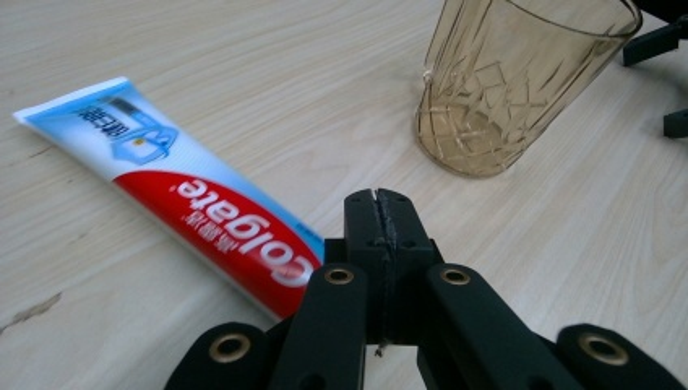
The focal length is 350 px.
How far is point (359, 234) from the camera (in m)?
0.085
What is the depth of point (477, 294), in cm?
6.6
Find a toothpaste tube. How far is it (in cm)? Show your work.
Position in the image: (106, 125)
Opposite edges: (154, 213), (203, 148)
Span in the image = √((203 − 154)² + (213 − 148)²) = 81 px
Physical span ≈ 3.8 cm
Distance = focal length × physical span / span in the image = 350 × 3.8 / 81 = 16.4 cm
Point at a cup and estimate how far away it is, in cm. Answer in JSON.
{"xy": [520, 52], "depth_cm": 15.3}
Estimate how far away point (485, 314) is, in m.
0.061
